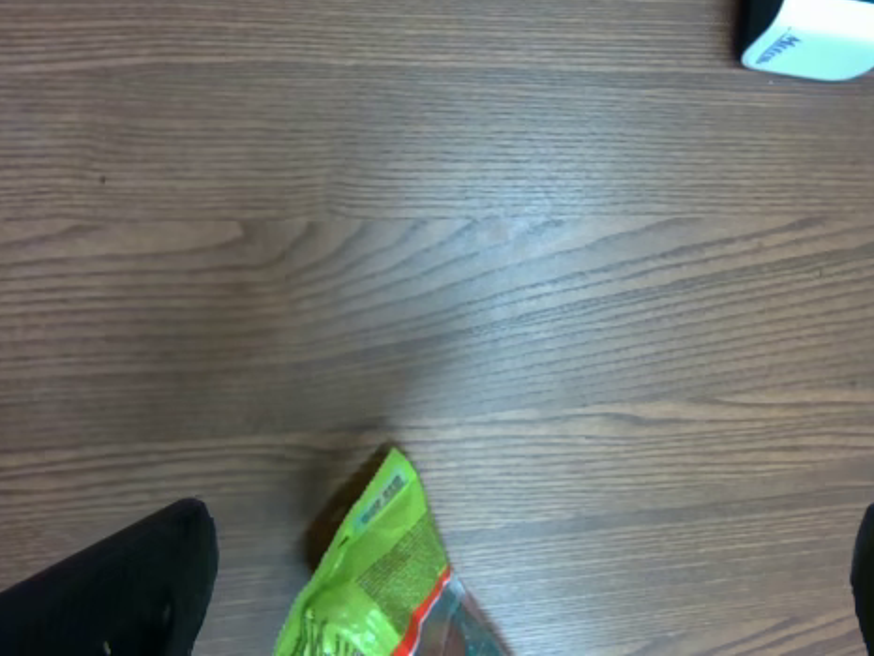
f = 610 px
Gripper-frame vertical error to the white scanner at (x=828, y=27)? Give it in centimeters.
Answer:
Up 7.1 centimetres.
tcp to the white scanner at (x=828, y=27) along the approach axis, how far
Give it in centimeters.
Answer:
31.4 centimetres.
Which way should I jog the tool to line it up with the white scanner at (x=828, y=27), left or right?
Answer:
Right.
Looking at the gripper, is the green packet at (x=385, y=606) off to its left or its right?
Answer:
Left.
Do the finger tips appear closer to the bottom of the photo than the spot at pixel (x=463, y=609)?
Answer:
No.
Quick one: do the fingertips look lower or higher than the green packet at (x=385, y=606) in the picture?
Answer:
Higher.
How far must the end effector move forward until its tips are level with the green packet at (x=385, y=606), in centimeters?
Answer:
14.1 centimetres.
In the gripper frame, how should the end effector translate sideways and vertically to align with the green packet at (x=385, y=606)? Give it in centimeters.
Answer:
Left 7.2 centimetres; down 19.3 centimetres.
